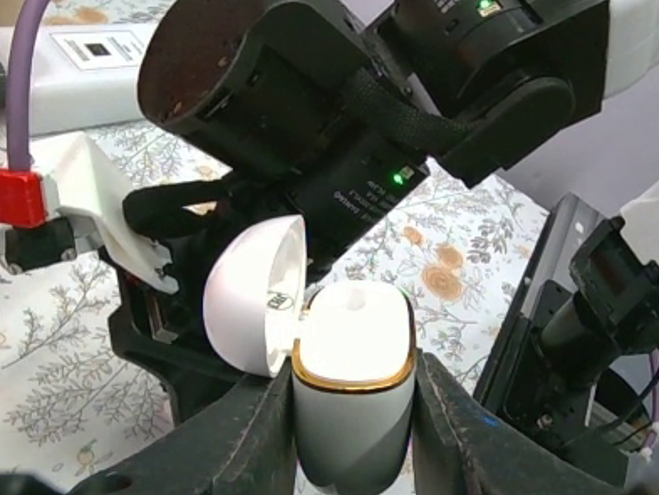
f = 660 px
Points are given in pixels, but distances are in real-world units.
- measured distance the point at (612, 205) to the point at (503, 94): 60.4 centimetres
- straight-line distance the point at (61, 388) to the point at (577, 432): 37.8 centimetres
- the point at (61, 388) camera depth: 36.9 centimetres
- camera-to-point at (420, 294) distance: 55.1 centimetres
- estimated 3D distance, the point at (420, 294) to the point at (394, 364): 44.3 centimetres
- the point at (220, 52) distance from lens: 21.4 centimetres
